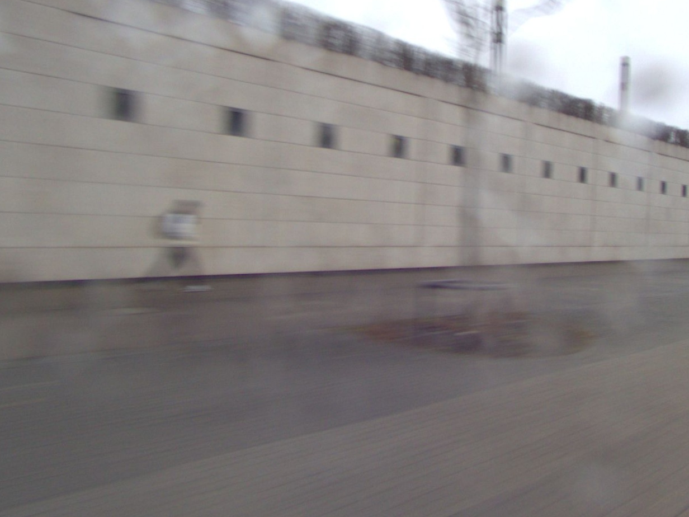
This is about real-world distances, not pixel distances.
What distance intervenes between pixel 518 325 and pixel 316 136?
7.76 m

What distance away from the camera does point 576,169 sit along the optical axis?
67.2 ft

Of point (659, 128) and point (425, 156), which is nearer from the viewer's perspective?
point (425, 156)

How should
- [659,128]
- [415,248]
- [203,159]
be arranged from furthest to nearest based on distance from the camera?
[659,128]
[415,248]
[203,159]

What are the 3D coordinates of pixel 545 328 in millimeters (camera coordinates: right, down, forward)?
(2830, 945, 7644)

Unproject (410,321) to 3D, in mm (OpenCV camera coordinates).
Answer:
(954, 869, 7935)

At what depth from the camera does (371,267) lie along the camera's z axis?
49.4ft

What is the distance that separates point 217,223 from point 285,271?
1.98 m

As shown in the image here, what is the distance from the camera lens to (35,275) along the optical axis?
34.6 feet

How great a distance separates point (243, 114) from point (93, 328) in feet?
17.3

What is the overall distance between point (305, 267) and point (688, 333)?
28.0 feet

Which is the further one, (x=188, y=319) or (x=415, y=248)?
(x=415, y=248)

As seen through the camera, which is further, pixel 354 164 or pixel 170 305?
pixel 354 164

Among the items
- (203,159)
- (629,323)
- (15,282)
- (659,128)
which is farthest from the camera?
(659,128)

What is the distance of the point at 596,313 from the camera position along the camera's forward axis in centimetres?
931

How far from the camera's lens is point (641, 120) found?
24.3 meters

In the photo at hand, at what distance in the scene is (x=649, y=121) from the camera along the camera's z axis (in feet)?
81.6

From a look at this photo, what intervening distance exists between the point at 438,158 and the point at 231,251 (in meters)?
6.94

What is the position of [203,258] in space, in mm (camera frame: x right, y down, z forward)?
(-3035, -16, 12326)

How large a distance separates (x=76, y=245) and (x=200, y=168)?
9.31 ft

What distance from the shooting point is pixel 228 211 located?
12617mm

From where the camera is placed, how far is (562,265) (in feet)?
63.0

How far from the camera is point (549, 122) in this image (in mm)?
19227
